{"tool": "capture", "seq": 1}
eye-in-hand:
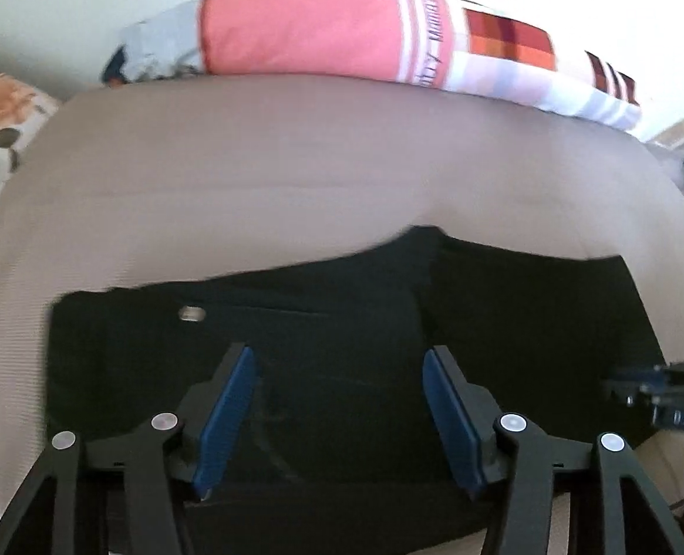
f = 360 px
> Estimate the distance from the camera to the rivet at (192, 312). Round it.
About 8in.
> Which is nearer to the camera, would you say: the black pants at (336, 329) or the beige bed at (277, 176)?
The black pants.
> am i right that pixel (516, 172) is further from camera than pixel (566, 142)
No.
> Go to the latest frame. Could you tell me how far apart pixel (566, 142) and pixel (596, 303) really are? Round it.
About 13in.
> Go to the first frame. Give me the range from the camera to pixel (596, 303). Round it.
About 12in.
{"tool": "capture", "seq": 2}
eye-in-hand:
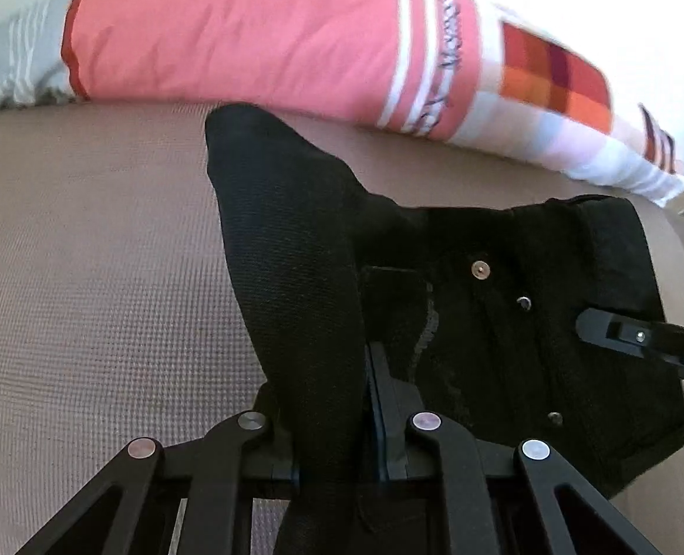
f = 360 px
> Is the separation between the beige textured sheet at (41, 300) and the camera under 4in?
No.
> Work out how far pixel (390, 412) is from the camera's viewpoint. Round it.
About 3in.
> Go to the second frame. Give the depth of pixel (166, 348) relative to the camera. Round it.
About 7in.
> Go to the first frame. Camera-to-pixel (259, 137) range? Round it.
About 15in.
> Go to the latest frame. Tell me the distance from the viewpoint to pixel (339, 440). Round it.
About 3in.
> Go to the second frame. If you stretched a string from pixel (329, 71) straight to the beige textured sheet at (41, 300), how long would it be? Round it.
About 11in.
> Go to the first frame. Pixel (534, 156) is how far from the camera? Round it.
About 17in.
